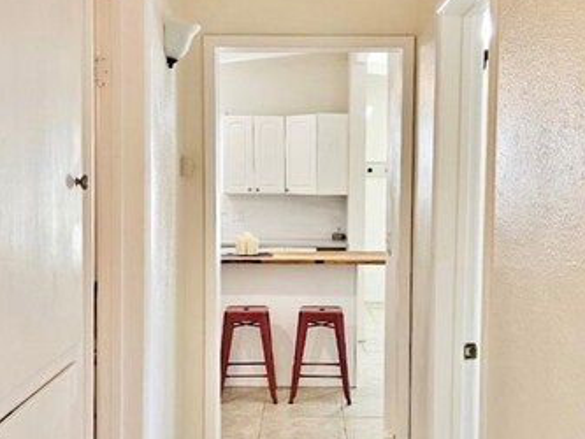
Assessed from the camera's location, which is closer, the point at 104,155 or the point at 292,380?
the point at 104,155

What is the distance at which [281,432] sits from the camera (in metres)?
3.99

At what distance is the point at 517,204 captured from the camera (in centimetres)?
137

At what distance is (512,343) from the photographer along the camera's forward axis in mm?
1403

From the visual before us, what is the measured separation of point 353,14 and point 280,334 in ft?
8.67

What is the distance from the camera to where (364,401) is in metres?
4.58

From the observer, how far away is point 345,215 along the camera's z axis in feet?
21.8

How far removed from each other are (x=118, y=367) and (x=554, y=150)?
1491mm

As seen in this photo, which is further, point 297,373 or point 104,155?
point 297,373

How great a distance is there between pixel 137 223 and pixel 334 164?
13.9 feet

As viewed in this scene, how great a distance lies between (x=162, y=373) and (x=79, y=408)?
992 millimetres

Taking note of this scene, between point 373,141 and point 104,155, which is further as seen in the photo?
point 373,141

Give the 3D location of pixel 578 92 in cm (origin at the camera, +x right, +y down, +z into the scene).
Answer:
(46, -21, 106)

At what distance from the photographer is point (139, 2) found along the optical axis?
6.72ft

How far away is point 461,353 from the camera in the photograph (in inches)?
90.8

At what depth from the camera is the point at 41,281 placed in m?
1.15

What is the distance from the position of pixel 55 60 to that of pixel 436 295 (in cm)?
153

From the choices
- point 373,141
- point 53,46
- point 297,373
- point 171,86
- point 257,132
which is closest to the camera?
point 53,46

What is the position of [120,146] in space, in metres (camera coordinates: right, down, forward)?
(-0.53, -0.22, 2.04)

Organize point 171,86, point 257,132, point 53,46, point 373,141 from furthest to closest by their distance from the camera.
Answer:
point 373,141
point 257,132
point 171,86
point 53,46

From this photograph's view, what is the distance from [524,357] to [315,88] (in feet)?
17.4

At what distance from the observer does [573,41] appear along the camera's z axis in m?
1.09

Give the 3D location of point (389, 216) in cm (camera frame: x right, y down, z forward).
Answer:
(48, -1, 325)
